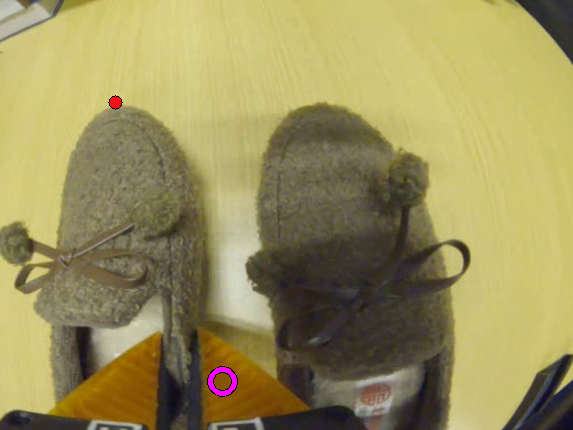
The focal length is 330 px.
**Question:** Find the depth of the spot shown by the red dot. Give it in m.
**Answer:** 0.224

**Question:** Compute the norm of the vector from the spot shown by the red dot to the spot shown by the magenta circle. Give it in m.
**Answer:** 0.244

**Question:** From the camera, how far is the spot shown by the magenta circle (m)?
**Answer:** 0.098

